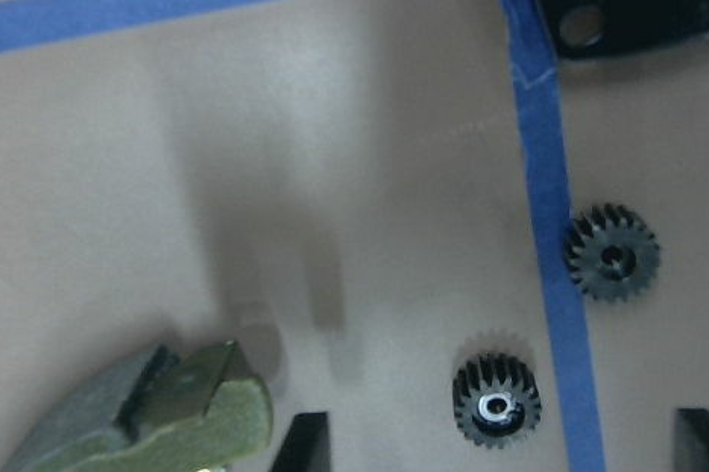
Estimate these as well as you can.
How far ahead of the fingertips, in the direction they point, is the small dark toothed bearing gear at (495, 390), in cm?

1.4

